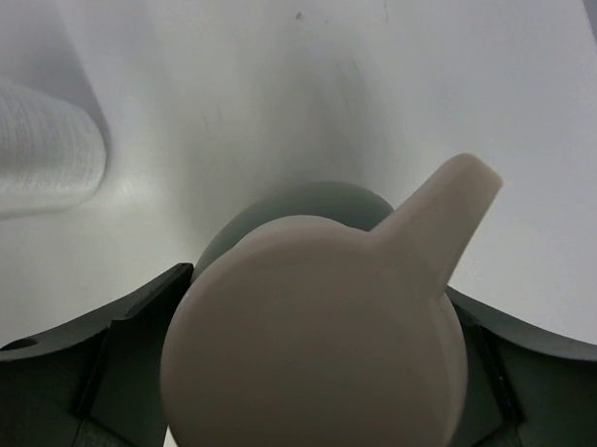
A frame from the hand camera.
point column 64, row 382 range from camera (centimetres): 7
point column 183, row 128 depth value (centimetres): 24
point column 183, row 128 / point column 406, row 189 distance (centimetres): 14
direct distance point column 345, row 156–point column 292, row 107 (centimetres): 4
